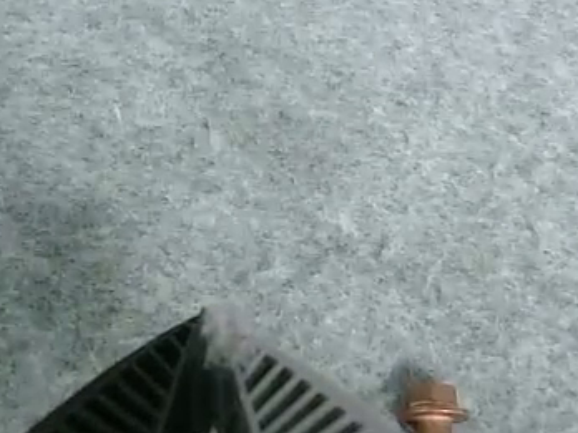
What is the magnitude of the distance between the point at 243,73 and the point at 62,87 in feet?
0.210

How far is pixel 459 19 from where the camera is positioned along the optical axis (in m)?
0.316

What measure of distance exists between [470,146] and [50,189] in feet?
0.498

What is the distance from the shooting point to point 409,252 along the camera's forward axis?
25.0cm

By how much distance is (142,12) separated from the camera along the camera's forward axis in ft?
0.886

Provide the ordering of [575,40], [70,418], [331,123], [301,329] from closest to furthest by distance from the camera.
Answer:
[70,418]
[301,329]
[331,123]
[575,40]

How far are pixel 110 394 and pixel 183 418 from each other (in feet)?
0.045

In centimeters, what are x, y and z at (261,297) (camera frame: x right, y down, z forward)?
(-0.8, 2.5, 22.6)

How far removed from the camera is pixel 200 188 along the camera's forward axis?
24.0 centimetres

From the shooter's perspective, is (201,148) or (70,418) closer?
(70,418)

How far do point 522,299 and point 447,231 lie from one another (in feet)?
0.107

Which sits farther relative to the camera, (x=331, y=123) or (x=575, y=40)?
(x=575, y=40)

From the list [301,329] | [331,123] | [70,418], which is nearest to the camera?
[70,418]

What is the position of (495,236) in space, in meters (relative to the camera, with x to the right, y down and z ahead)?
(0.071, 0.007, 0.263)

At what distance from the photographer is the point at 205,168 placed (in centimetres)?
24.5

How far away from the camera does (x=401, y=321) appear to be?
23.6cm

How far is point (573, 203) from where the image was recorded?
0.919 feet

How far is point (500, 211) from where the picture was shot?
269 mm

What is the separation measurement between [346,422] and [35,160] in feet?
0.521

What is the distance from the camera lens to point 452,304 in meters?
0.244

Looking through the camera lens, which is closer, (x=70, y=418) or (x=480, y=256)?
(x=70, y=418)

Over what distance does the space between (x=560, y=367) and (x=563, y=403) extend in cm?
1.2

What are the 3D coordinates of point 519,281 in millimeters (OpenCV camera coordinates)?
(77, 22, 256)
